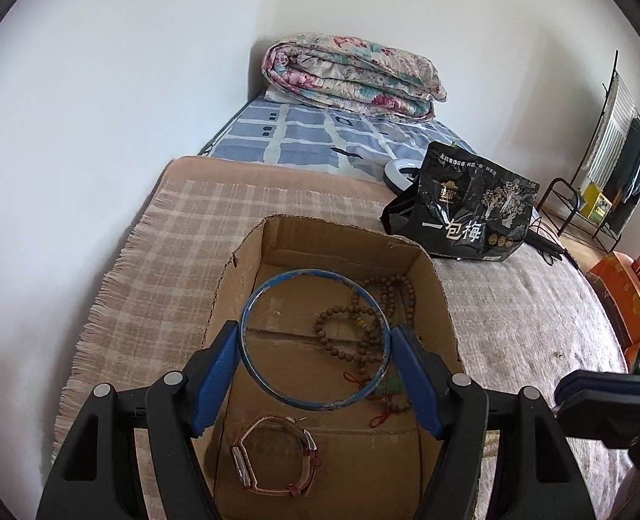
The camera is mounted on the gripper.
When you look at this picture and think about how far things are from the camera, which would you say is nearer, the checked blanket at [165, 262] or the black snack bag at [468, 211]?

the checked blanket

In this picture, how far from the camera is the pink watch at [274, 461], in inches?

around 5.6 inches

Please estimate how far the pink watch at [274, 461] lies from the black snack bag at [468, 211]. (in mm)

around 342 millimeters

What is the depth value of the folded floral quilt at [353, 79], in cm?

around 82.1 centimeters

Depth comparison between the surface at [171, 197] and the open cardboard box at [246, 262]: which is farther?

the surface at [171, 197]

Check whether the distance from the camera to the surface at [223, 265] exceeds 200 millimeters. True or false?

true

